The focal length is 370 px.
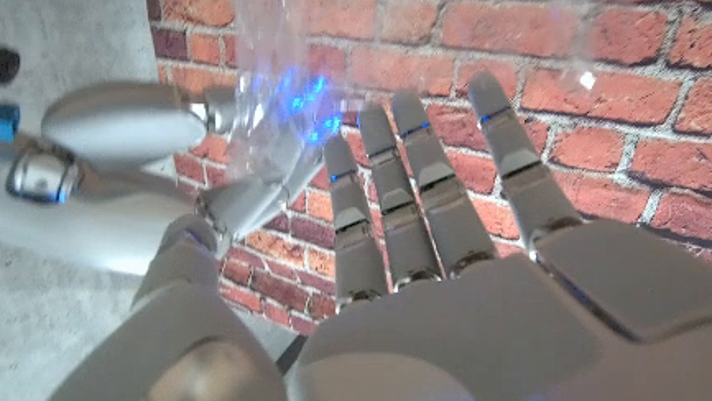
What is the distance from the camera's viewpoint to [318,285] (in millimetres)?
880

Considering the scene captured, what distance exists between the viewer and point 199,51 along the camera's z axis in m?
0.767

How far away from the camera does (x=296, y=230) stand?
2.755 feet

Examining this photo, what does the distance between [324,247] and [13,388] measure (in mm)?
744

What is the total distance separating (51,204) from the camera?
6.19 inches

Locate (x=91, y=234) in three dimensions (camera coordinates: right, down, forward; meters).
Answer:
(-0.118, 0.014, 0.165)

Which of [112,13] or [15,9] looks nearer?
[15,9]

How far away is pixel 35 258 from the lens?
810mm

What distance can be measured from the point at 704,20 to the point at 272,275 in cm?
89.5

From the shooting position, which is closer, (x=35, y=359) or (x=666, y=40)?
(x=666, y=40)

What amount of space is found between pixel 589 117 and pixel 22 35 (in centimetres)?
99.2

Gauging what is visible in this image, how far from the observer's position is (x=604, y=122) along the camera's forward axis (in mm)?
499

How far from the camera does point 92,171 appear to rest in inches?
6.61

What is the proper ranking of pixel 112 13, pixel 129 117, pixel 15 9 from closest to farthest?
pixel 129 117 → pixel 15 9 → pixel 112 13

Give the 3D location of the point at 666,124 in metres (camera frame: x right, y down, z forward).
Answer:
(0.405, -0.092, 0.469)

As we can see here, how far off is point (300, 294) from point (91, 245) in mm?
783

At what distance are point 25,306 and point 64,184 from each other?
0.910m

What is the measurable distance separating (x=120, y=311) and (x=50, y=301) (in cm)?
18.7

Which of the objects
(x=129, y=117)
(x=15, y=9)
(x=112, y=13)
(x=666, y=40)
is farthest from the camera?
(x=112, y=13)

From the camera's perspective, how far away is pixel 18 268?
784 mm

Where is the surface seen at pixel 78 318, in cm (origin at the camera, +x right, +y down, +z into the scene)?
(-68.6, 26.6, 91.8)

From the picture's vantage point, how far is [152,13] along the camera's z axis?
0.797 m
